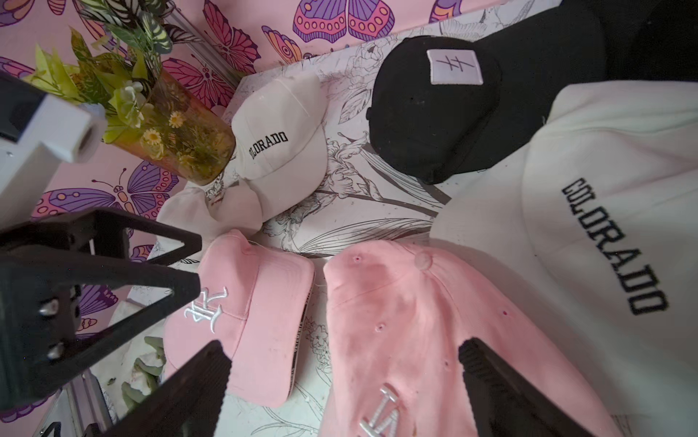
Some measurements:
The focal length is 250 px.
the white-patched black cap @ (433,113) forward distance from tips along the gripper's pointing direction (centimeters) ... 18.6
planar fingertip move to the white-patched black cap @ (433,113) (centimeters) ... right: 8.4, up: 6.4
